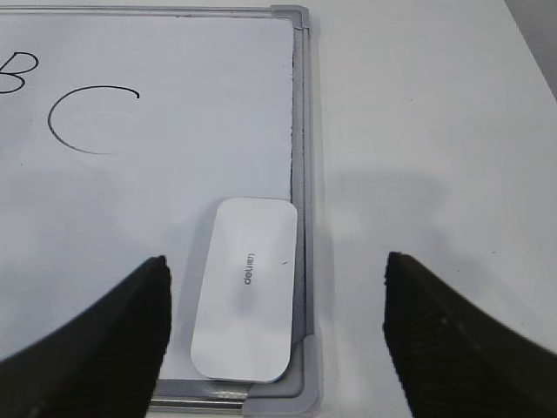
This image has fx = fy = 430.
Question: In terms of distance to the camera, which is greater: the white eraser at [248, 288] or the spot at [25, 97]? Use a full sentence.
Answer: From the camera's viewpoint, the farther of the white eraser at [248, 288] and the spot at [25, 97] is the spot at [25, 97].

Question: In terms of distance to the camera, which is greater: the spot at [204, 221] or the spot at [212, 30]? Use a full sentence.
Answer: From the camera's viewpoint, the farther of the spot at [204, 221] and the spot at [212, 30] is the spot at [212, 30].

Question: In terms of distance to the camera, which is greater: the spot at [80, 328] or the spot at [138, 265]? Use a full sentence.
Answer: From the camera's viewpoint, the farther of the spot at [80, 328] and the spot at [138, 265] is the spot at [138, 265].

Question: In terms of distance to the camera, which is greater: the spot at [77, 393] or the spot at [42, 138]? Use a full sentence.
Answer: From the camera's viewpoint, the farther of the spot at [77, 393] and the spot at [42, 138] is the spot at [42, 138].

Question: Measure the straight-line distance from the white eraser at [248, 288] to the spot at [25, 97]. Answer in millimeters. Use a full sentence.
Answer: Measured point to point, the white eraser at [248, 288] and the spot at [25, 97] are 321 millimeters apart.

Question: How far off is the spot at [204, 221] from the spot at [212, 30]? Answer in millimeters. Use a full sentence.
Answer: Taking depth into account, the spot at [212, 30] and the spot at [204, 221] are 259 millimeters apart.

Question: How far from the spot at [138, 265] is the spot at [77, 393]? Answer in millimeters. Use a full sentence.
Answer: The spot at [138, 265] lies at a distance from the spot at [77, 393] of about 266 millimeters.

